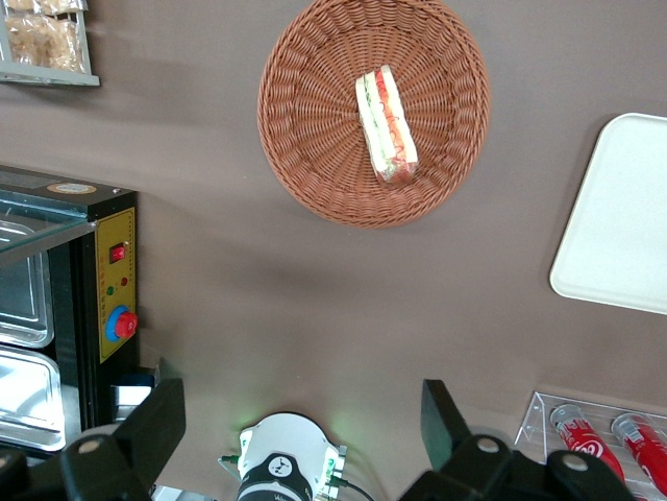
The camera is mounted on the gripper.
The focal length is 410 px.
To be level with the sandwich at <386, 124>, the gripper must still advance 337 mm.
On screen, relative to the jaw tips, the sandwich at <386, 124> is higher.
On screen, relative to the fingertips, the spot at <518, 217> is higher.
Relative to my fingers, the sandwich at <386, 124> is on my right.
